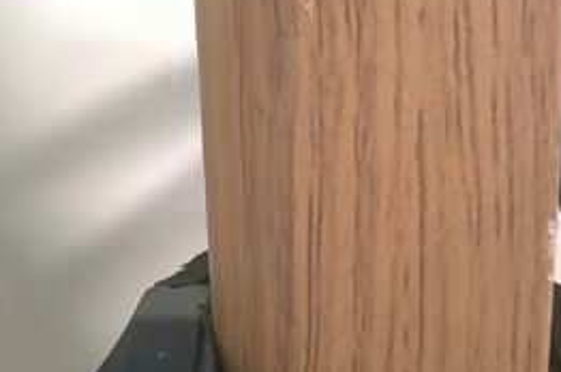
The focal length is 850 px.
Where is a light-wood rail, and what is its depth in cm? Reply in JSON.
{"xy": [371, 214], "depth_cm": 6.4}
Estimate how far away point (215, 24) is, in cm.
7.0
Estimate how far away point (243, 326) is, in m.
0.07
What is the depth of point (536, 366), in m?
0.07
